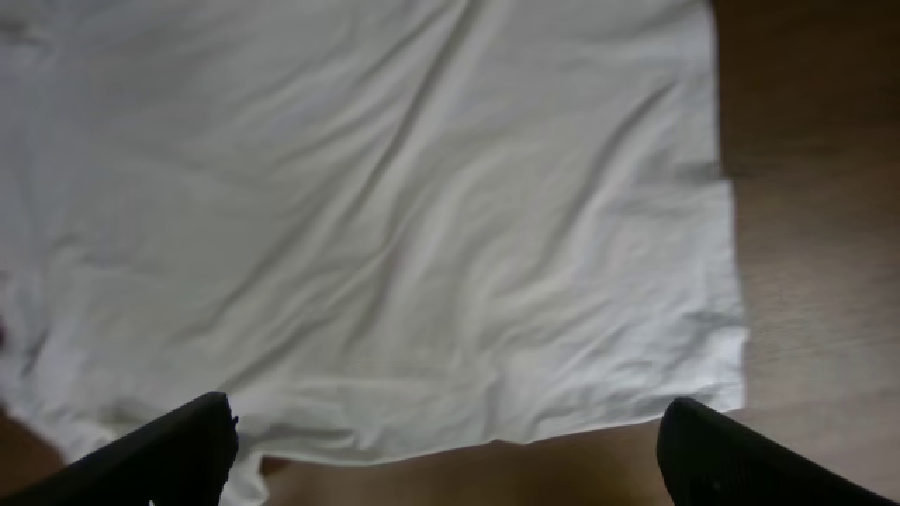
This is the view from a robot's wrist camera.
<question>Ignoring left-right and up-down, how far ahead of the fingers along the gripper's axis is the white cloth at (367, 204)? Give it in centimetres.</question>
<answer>26.6 cm or so.</answer>
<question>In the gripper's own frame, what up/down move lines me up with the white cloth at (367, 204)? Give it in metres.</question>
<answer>The gripper should go 0.043 m down.</answer>
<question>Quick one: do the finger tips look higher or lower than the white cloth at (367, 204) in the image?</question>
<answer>In the image, the finger tips appear lower than the white cloth at (367, 204).</answer>
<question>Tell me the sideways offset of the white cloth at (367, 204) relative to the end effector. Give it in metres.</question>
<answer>0.063 m to the left, more or less.</answer>
